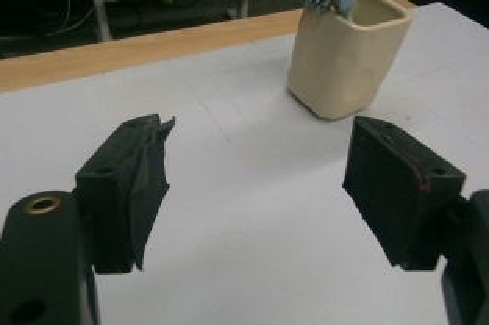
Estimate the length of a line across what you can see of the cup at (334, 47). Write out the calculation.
Physical size ≈ 10.0 cm
Edges: (297, 30), (388, 72)
Apparent size = √((388 − 297)² + (72 − 30)²) = 100 px
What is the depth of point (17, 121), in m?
0.317
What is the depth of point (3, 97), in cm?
33.8
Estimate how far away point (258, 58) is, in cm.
43.3
